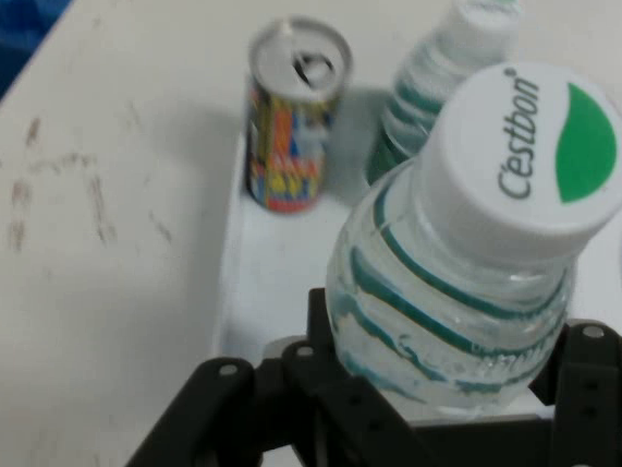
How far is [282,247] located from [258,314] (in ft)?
0.163

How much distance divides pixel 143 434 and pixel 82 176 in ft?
0.598

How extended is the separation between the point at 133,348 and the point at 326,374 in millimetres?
294

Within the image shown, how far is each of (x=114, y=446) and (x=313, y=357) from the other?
0.277 metres

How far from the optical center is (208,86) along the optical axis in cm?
50.0

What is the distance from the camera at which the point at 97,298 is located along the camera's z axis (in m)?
0.417

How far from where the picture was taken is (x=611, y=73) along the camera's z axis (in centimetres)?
54.6

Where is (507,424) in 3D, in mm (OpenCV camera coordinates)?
(35, 34, 117)

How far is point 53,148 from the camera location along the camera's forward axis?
463 millimetres

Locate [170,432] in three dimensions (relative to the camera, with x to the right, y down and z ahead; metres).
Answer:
(-0.025, 0.035, 0.118)

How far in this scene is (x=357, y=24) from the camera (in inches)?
21.40

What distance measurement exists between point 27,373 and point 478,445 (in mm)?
346

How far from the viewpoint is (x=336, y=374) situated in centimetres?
13.6

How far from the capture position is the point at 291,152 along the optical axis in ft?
1.224

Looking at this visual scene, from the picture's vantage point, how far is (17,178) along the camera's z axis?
450mm

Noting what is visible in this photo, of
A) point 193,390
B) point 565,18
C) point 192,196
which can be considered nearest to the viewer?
point 193,390

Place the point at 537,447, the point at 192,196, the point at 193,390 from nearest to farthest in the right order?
the point at 537,447 < the point at 193,390 < the point at 192,196

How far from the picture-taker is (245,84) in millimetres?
505

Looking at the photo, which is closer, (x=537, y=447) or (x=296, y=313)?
(x=537, y=447)

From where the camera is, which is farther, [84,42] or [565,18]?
[565,18]

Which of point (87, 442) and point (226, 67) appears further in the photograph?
point (226, 67)

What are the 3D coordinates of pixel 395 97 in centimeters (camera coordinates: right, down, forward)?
(4.5, -7.3, 35.3)

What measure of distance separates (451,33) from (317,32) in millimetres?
70
